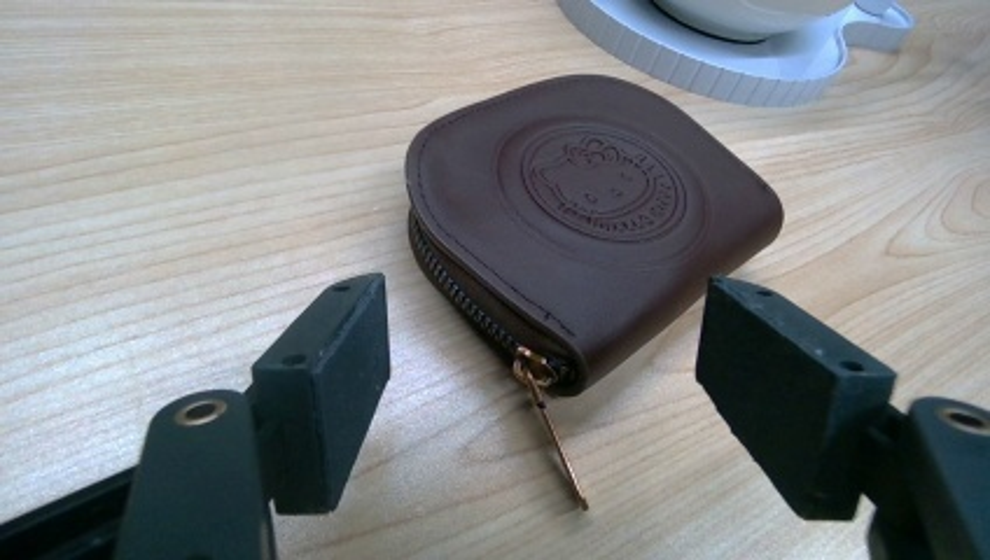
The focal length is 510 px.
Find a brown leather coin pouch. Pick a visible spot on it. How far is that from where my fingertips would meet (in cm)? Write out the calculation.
Where the fingertips would meet: at (538, 313), depth ~ 11.4 cm
Brown leather coin pouch: at (589, 204), depth ~ 13.9 cm
Forward = object depth - fingertip depth = 13.9 - 11.4 = 2.5 cm
Right of the fingertips ~ 1.6 cm
Down from the fingertips ~ -2.8 cm
Total distance = sqrt(forward**2 + right**2 + down**2) = sqrt(2.5**2 + 1.6**2 + (-2.8)**2) = 4.1 cm
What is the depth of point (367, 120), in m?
0.184
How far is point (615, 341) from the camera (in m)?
0.120
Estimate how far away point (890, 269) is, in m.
0.194
